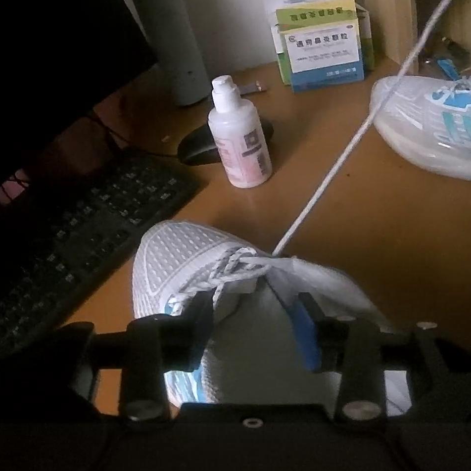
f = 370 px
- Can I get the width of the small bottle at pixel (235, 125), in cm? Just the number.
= 4.3
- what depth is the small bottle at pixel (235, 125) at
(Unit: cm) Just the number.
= 30.7
